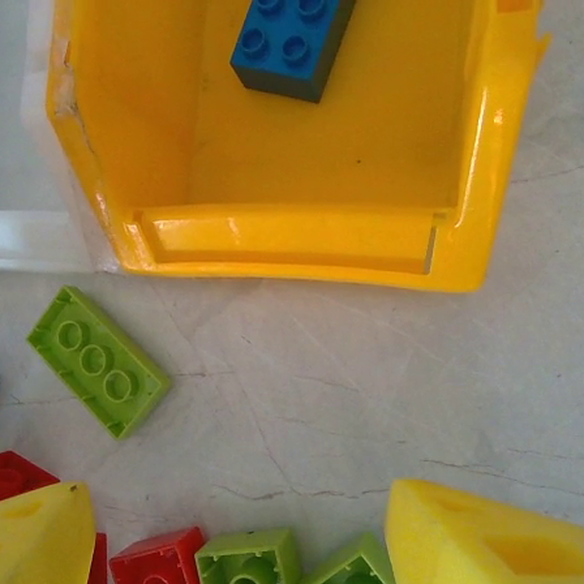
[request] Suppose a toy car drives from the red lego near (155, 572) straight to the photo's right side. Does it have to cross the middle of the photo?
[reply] yes
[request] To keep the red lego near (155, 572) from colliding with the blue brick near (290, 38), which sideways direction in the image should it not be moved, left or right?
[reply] right
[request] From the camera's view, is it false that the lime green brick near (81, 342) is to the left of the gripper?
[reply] no
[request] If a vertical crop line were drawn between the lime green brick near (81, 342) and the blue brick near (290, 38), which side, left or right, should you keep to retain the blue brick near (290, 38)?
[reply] right
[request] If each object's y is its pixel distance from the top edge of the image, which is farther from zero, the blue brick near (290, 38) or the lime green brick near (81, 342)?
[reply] the lime green brick
